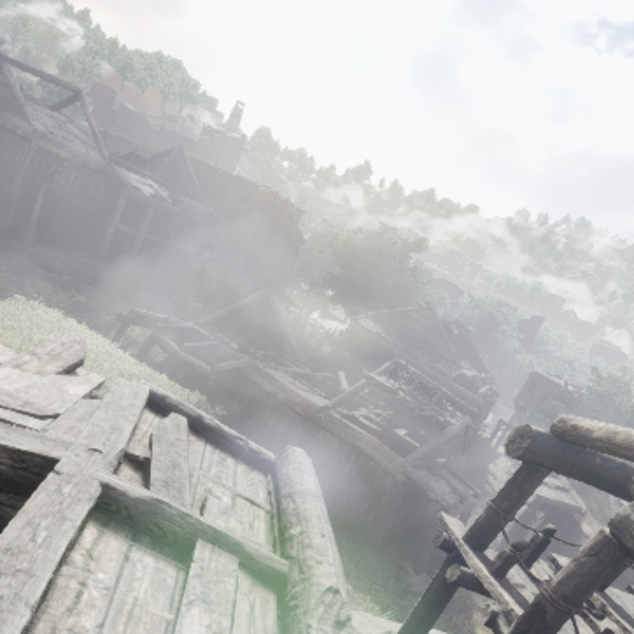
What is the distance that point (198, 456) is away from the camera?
6007 mm

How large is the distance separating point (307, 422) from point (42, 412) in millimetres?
20634

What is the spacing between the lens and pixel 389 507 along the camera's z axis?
22.2m

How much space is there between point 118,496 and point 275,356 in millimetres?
28197

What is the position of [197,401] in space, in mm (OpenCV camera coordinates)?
(-4241, 3080, 19495)

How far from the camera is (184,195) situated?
45145mm

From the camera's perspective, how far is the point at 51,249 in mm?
34023

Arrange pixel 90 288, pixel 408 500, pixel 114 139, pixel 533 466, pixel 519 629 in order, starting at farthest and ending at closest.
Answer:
pixel 114 139 → pixel 90 288 → pixel 408 500 → pixel 533 466 → pixel 519 629

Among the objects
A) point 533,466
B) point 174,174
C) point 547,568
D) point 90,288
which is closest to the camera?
point 533,466

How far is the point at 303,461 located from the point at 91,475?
2752 millimetres

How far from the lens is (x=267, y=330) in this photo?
35180 millimetres

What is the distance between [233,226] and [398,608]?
36141 mm

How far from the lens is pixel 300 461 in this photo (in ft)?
21.0

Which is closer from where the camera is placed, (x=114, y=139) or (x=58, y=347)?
(x=58, y=347)

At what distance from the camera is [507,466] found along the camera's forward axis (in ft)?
147

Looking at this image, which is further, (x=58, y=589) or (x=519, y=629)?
(x=519, y=629)

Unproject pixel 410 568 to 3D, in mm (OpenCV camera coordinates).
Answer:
(3683, 9932, 21009)

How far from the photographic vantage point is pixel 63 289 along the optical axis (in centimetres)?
3091

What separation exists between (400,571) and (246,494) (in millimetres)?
17682

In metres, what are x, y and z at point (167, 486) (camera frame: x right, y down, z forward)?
(-1.35, 1.54, 4.89)

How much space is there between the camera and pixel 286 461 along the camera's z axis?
6.47m

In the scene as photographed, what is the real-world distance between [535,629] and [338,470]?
57.5ft
